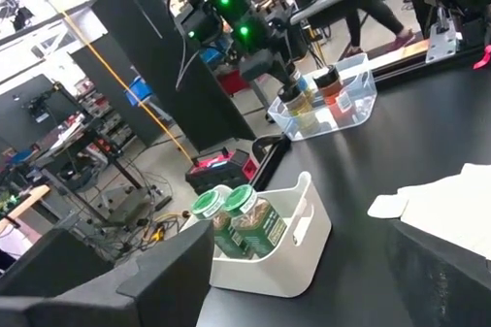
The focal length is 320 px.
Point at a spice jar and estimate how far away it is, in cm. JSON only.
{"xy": [259, 224], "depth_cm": 37.6}
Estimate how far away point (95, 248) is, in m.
2.46
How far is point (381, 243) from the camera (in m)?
0.36
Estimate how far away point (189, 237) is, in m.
0.09
